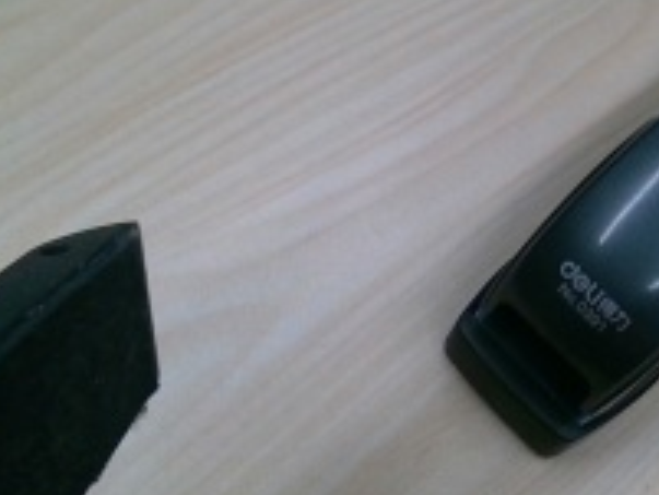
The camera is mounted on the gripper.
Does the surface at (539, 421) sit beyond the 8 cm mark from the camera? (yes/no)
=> yes
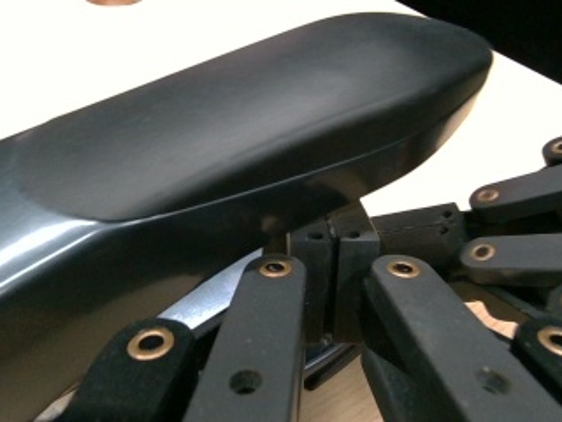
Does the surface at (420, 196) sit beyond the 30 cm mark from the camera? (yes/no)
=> no
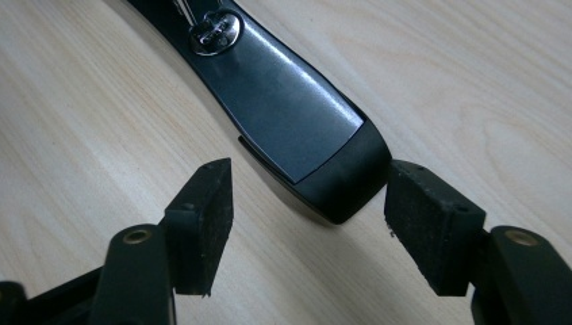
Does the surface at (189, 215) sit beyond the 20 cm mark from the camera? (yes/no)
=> no
